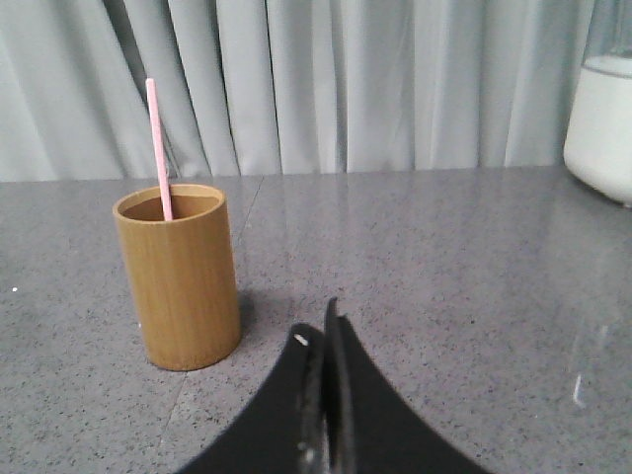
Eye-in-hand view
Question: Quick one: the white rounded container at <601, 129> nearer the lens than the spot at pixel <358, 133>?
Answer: Yes.

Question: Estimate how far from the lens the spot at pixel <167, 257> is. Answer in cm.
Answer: 34.3 cm.

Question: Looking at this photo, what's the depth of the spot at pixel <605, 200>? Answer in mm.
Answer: 651 mm.

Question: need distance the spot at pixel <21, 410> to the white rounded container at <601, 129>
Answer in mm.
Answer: 678 mm.

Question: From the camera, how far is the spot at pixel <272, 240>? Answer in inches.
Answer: 23.2 in.

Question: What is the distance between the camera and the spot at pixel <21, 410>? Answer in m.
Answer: 0.358 m.

